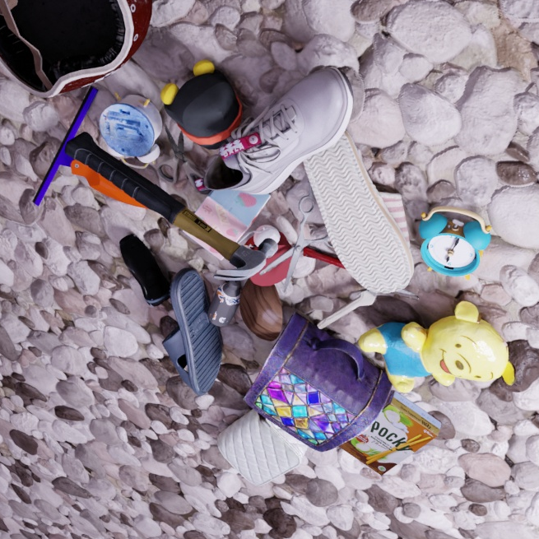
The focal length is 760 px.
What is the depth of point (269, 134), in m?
0.967
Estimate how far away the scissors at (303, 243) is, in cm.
114.2
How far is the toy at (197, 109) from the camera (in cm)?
107.1
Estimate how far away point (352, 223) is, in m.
1.066
